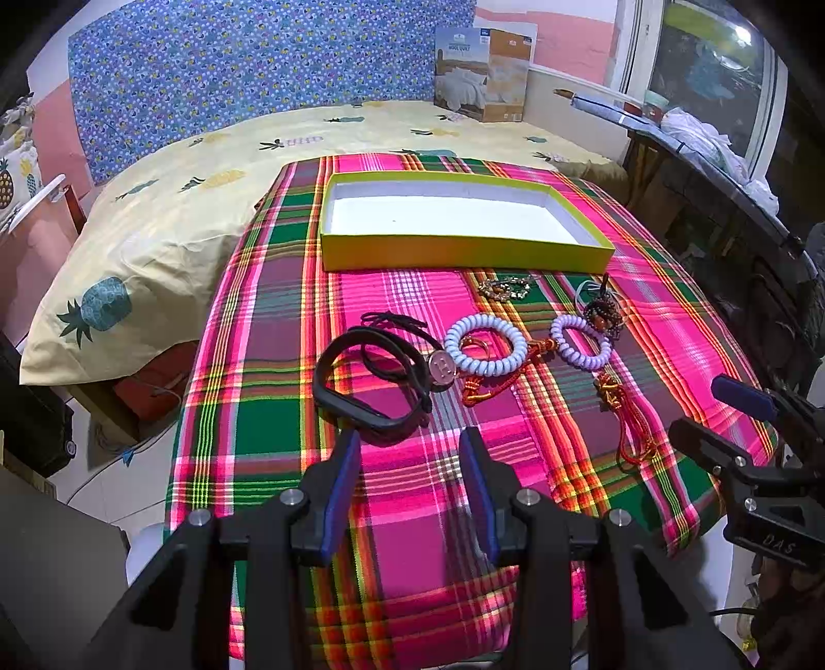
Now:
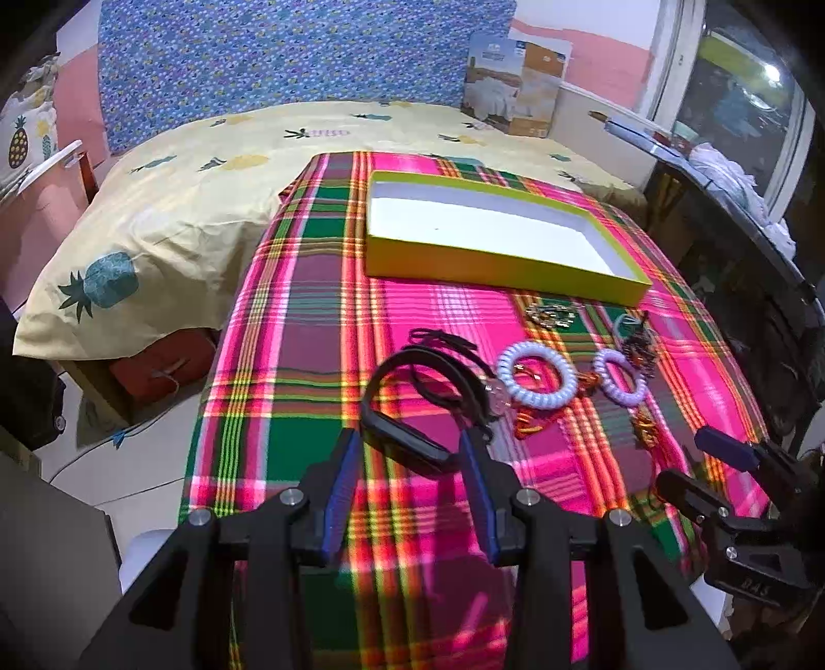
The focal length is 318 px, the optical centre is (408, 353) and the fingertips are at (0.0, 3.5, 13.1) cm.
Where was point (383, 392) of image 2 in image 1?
[336, 372]
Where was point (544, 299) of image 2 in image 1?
[499, 274]
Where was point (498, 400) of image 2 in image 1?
[443, 370]
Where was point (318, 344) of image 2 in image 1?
[280, 336]
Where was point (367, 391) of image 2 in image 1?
[318, 372]
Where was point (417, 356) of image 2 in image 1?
[361, 337]
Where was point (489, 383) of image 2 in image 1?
[431, 355]
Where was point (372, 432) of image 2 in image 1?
[325, 408]
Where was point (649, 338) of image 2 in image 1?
[615, 302]
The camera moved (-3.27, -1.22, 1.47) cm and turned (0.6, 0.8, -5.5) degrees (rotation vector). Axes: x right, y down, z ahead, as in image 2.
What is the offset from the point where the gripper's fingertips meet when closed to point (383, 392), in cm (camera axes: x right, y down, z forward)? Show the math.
Match in image 1: (336, 372)
Lens distortion: small
Without the rotation = (336, 372) rotated by (-0.6, -0.8, 5.5) degrees = (330, 368)
Disparity in x = 330 - 383 = -53 px
Pixels from centre = 330 - 408 = -78 px
Depth = (focal length * move right - pixels from centre * move ahead) / disparity = (318 * (-3.27) - (-78) * 1.47) / (-53) = (-1039.86 - (-114.66)) / (-53) = -925.2 / (-53) = 17.5 cm
Right of the camera = (x - centre x) * depth / focal length = (383 - 408) * 17.5 / 318 = -1.4 cm
Down from the camera = (y - centre y) * depth / focal length = (392 - 353) * 17.5 / 318 = 2.1 cm
Offset = (right, down, depth) - fingertips = (-1.4, 2.1, 17.5) - (0.0, 3.5, 13.1) = (-1.4, -1.4, 4.4) cm
Between the fingers? no
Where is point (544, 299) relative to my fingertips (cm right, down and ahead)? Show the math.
Match in image 1: (499, 274)
Lens distortion: too large to triangulate
Estimated depth: about 24.6 cm
Right of the camera: about 11.4 cm
Down from the camera: about -4.5 cm
Offset = (right, down, depth) - fingertips = (11.4, -4.5, 24.6) - (0.0, 3.5, 13.1) = (11.4, -8.0, 11.5) cm
Between the fingers? no
